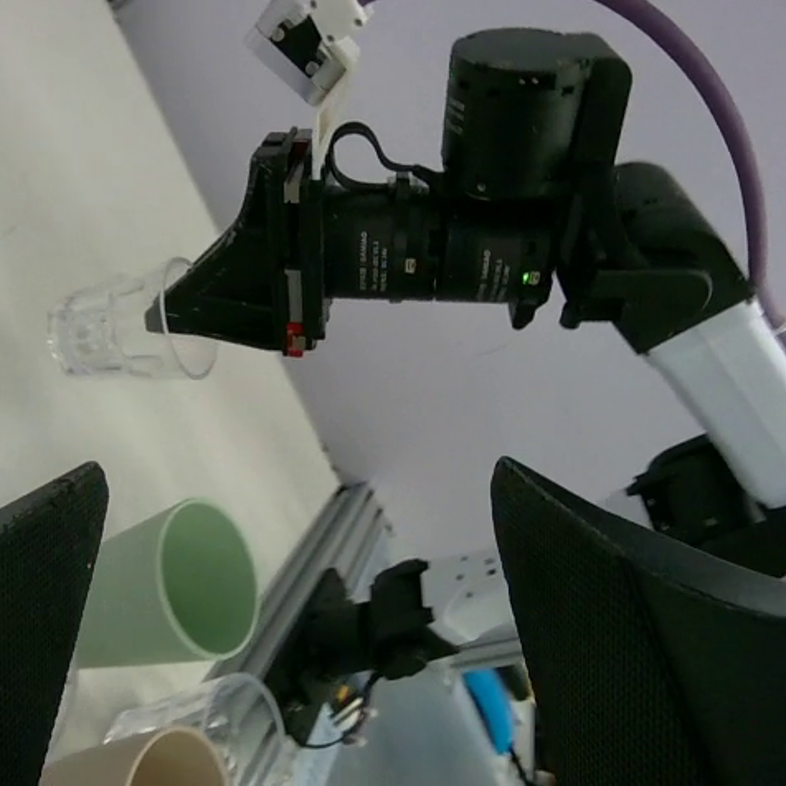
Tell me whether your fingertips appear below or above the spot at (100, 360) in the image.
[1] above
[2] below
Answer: [2] below
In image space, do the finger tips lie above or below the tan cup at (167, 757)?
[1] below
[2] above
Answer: [2] above
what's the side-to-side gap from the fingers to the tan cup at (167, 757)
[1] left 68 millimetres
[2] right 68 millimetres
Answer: [1] left 68 millimetres
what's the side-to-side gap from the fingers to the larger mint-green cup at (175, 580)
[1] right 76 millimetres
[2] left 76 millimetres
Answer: [2] left 76 millimetres
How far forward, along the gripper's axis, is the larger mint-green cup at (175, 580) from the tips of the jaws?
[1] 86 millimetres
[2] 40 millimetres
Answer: [1] 86 millimetres
